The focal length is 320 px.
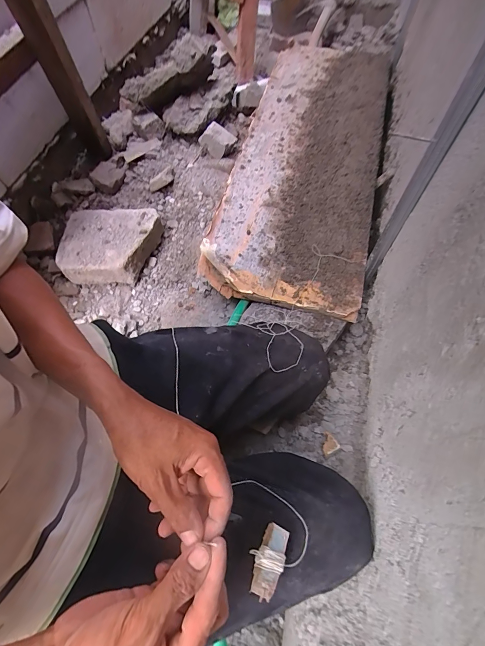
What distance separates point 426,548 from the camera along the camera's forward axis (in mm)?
297

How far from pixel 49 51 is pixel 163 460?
95.2 centimetres

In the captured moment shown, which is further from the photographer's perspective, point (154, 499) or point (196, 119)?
point (196, 119)

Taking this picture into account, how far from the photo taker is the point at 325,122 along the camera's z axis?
0.996 m

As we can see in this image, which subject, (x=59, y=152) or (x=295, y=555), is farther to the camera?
(x=59, y=152)

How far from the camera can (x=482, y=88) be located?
388 millimetres

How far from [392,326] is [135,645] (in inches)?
19.33

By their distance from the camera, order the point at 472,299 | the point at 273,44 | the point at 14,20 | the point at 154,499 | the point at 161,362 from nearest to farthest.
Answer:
the point at 154,499 → the point at 472,299 → the point at 161,362 → the point at 14,20 → the point at 273,44

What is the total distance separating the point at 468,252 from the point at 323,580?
39.0 centimetres

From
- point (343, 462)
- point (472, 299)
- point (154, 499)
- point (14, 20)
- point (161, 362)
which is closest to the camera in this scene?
point (154, 499)

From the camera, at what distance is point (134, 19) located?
1.111 m

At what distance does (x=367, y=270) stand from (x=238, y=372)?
1.395 feet

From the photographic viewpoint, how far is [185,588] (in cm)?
23.7

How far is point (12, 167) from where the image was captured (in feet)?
2.680

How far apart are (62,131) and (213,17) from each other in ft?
3.223

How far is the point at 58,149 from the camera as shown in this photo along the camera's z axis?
97.3cm

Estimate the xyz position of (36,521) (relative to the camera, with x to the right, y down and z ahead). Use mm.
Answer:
(-204, 196, 318)

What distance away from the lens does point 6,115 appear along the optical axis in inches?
30.86

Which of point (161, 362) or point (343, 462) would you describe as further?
point (343, 462)

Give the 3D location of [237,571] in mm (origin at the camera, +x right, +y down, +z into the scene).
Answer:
(-6, 256, 331)

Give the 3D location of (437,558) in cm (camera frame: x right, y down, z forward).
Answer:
(16.9, 20.4, 27.9)

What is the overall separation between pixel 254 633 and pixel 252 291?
603mm

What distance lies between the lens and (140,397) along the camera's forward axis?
305mm
